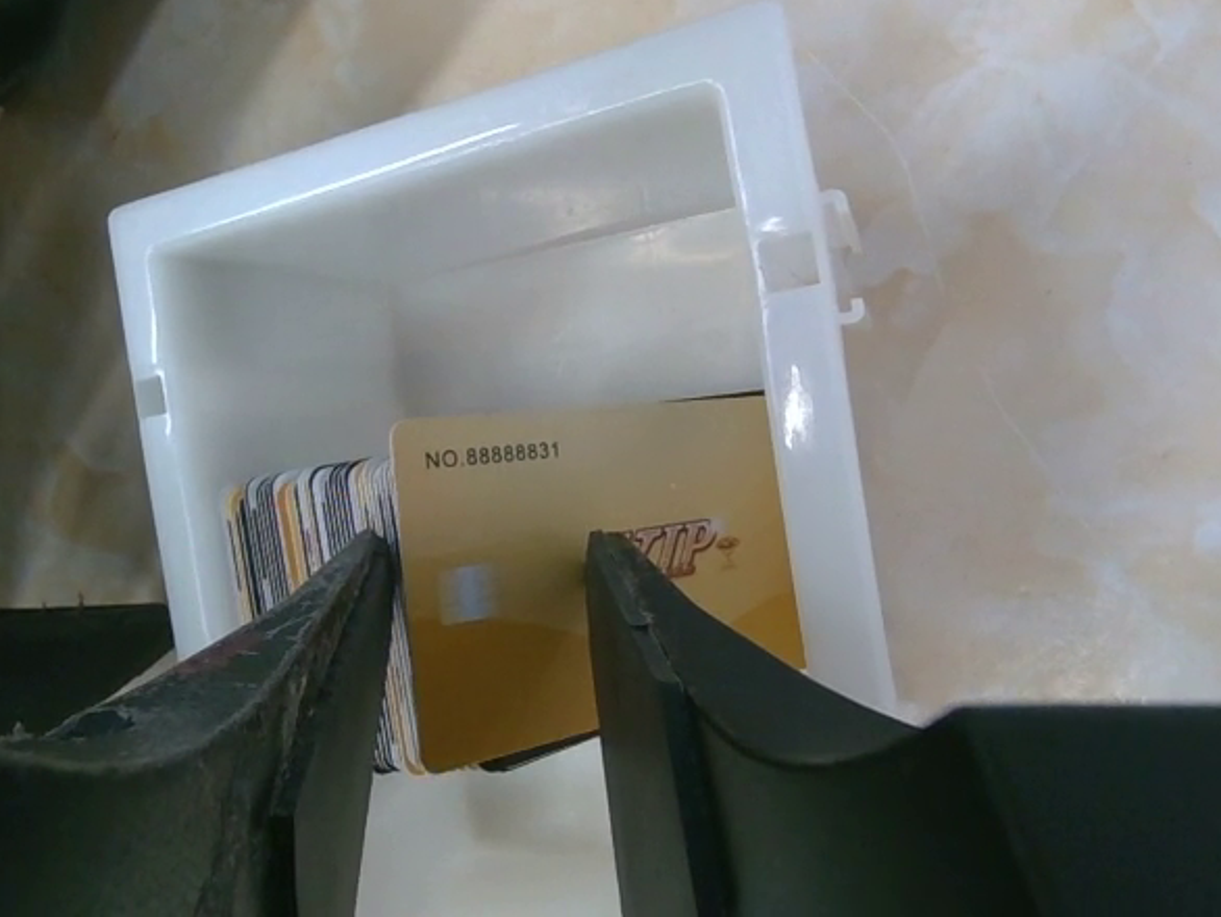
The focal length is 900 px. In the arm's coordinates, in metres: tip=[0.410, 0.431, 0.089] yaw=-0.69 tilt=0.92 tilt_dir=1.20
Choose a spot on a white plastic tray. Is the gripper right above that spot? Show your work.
White plastic tray: at (469, 155)
Spot straight below the gripper: (493, 546)
Offset right in the image ≈ 0.000 m
Offset up in the image ≈ 0.061 m
Image right, in the arm's axes = (cos(yaw), sin(yaw)) = (cos(-0.69), sin(-0.69)) = (0.771, -0.637)
Image up, in the arm's axes = (-sin(yaw), cos(yaw)) = (0.637, 0.771)
Move = offset right × image right + offset up × image up = 0.000 × (0.771, -0.637) + 0.061 × (0.637, 0.771) = (0.039, 0.047) m
Target = tip + move = (0.410, 0.431) + (0.039, 0.047) = (0.449, 0.478) m
Length of the move = √(0.039² + 0.047²) = 0.061 m
Lined up (within 0.02 m)? 0.061 ≥ 0.02, so no
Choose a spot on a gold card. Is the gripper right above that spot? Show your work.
Gold card: at (696, 553)
Spot straight below the gripper: (493, 546)
Offset right in the image ≈ 0.030 m
Offset up in the image ≈ -0.002 m
Image right, in the arm's axes = (cos(yaw), sin(yaw)) = (cos(-0.69), sin(-0.69)) = (0.771, -0.637)
Image up, in the arm's axes = (-sin(yaw), cos(yaw)) = (0.637, 0.771)
Move = offset right × image right + offset up × image up = 0.030 × (0.771, -0.637) + (-0.002) × (0.637, 0.771) = (0.022, -0.021) m
Target = tip + move = (0.410, 0.431) + (0.022, -0.021) = (0.432, 0.410) m
Length of the move = √(0.022² + (-0.021)²) = 0.030 m
Lined up (within 0.02 m)? 0.030 ≥ 0.02, so no
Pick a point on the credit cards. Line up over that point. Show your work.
Credit cards: at (309, 522)
Spot straight below the gripper: (493, 546)
Offset right in the image ≈ -0.033 m
Offset up in the image ≈ 0.002 m
Image right, in the arm's axes = (cos(yaw), sin(yaw)) = (cos(-0.69), sin(-0.69)) = (0.771, -0.637)
Image up, in the arm's axes = (-sin(yaw), cos(yaw)) = (0.637, 0.771)
Move = offset right × image right + offset up × image up = -0.033 × (0.771, -0.637) + 0.002 × (0.637, 0.771) = (-0.024, 0.023) m
Target = tip + move = (0.410, 0.431) + (-0.024, 0.023) = (0.386, 0.454) m
Length of the move = √((-0.024)² + 0.023²) = 0.033 m
Lined up already (within 0.02 m)? 0.033 ≥ 0.02, so no
